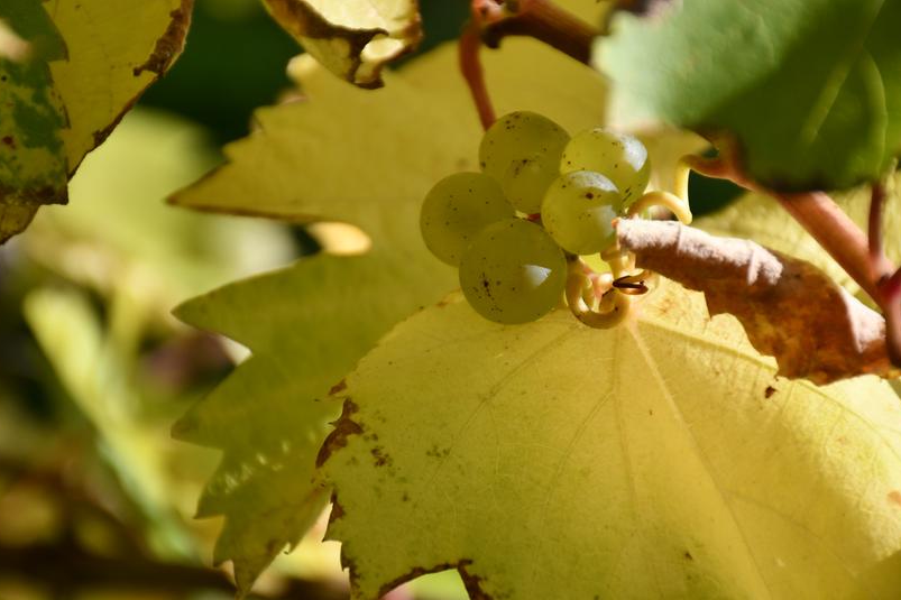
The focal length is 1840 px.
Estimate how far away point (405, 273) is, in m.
0.280
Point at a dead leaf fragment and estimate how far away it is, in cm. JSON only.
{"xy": [768, 301], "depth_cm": 22.1}
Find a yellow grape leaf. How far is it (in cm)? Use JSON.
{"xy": [337, 291], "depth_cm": 27.7}
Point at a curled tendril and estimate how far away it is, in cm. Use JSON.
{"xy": [625, 276], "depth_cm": 22.5}
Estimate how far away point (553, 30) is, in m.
0.238
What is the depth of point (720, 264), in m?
0.217
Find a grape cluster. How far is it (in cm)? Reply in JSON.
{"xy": [532, 212], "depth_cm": 23.2}
